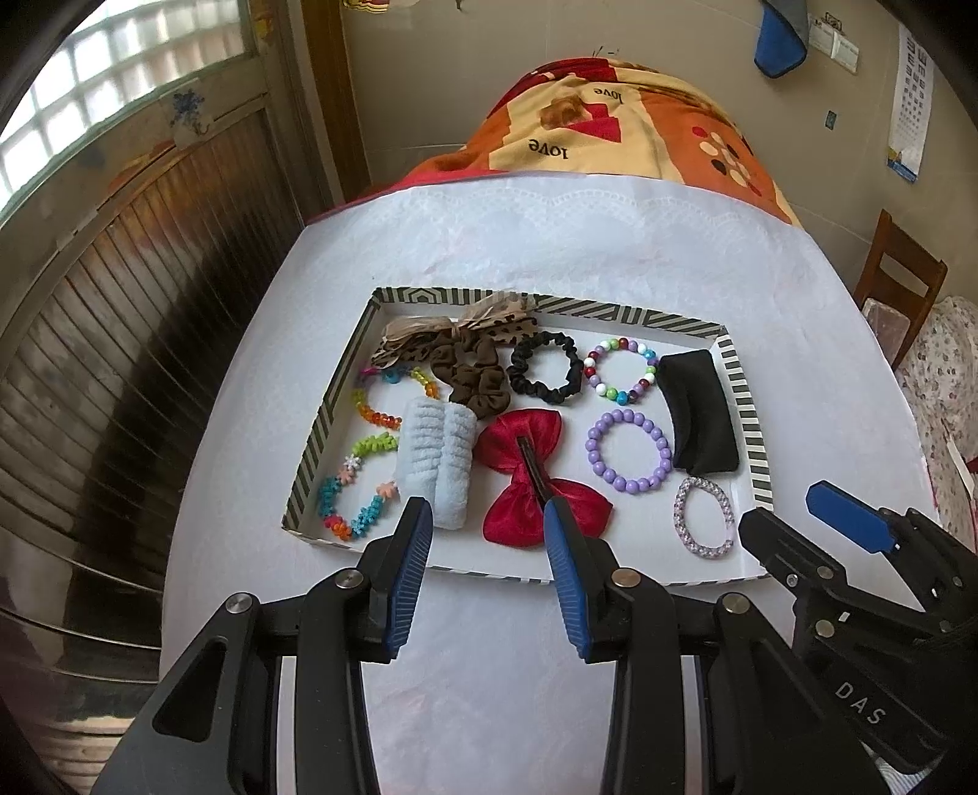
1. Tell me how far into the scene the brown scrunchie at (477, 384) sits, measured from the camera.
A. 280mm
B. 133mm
A
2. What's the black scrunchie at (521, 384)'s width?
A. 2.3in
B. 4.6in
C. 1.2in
A
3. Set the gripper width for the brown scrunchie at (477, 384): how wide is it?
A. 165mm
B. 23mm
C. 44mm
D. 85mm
C
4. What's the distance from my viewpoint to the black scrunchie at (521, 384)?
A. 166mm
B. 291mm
B
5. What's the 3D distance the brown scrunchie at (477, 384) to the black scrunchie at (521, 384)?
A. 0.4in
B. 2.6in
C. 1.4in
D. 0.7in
C
